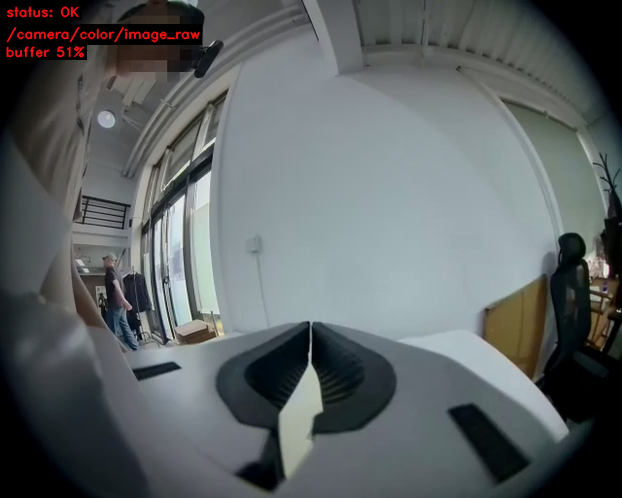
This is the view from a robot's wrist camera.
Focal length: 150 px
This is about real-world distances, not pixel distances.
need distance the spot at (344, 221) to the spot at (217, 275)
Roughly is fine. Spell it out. Eight hundred thirty-two millimetres
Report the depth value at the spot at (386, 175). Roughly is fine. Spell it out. Five hundred eighty-three millimetres
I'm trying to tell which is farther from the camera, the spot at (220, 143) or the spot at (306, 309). The spot at (220, 143)
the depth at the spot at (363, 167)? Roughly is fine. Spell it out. Six hundred eighteen millimetres
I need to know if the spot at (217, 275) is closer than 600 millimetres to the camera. Nope
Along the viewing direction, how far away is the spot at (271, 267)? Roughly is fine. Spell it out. Seven hundred thirty-two millimetres
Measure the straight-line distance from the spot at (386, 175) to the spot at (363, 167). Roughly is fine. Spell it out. One hundred fourteen millimetres
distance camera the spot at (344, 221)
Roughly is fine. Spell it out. Six hundred thirty-one millimetres
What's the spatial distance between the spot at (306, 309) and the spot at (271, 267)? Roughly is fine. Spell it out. Two hundred sixty-eight millimetres
